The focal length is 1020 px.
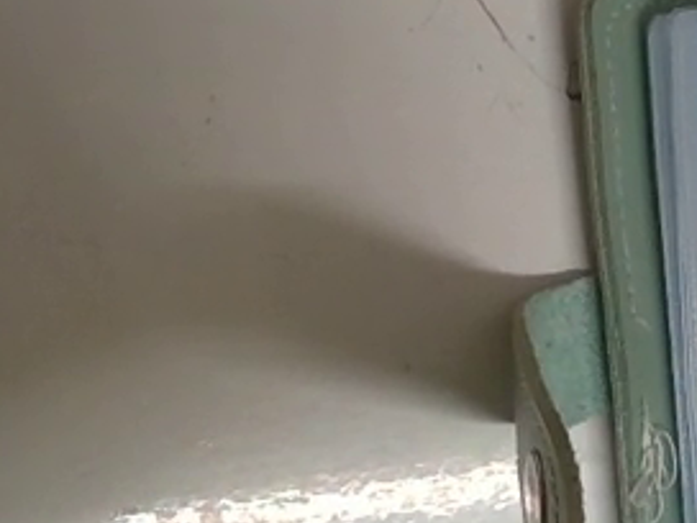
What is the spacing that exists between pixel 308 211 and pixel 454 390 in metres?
0.03

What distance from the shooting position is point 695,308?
0.478 feet

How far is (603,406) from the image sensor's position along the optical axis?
15.0 cm

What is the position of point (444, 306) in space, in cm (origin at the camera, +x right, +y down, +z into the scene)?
(1.3, 0.6, 13.8)

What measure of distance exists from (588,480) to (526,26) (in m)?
0.07

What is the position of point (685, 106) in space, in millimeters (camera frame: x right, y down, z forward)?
(47, -22, 137)

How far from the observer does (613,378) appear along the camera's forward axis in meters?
0.15

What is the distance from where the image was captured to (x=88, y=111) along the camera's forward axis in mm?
118

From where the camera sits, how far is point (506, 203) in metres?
0.14

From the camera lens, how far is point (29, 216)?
11.8 cm

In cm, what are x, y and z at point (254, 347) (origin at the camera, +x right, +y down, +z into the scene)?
(-1.1, 1.1, 12.9)

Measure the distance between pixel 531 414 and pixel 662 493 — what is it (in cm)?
3.4

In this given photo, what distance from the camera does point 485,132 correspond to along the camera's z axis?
0.14 metres

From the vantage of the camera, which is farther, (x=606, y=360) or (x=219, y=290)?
(x=606, y=360)

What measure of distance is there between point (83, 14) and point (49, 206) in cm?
2.2

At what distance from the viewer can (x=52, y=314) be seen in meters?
0.12

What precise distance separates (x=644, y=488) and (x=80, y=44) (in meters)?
0.10

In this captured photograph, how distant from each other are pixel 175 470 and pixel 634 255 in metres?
0.07

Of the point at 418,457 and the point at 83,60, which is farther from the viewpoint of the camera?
the point at 418,457

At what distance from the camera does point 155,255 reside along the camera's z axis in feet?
0.40

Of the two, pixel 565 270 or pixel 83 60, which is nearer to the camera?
pixel 83 60
